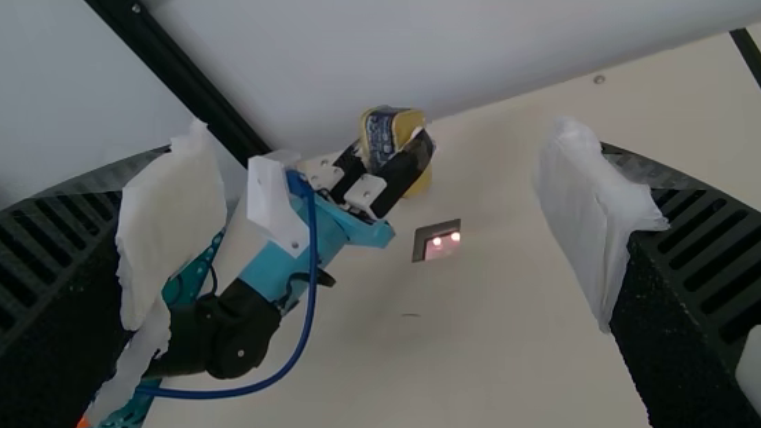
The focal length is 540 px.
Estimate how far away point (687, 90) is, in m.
0.631
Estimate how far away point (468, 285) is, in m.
0.596
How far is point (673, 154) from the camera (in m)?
0.582
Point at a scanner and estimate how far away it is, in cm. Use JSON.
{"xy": [438, 242], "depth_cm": 65.8}
